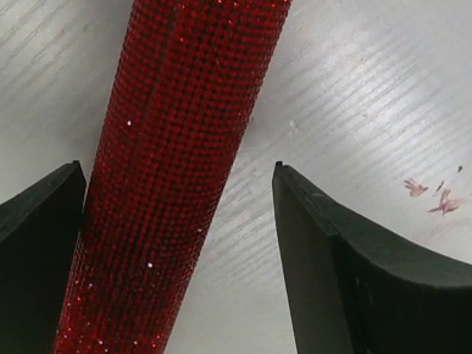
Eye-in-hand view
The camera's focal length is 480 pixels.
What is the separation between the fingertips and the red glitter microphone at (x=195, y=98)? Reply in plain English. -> Right now, the red glitter microphone at (x=195, y=98) is 4.3 centimeters from the gripper tips.
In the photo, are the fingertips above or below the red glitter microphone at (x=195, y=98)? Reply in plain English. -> The fingertips appear below the red glitter microphone at (x=195, y=98) in the photo.
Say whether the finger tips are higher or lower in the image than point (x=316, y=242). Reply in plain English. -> The finger tips are higher in the image.
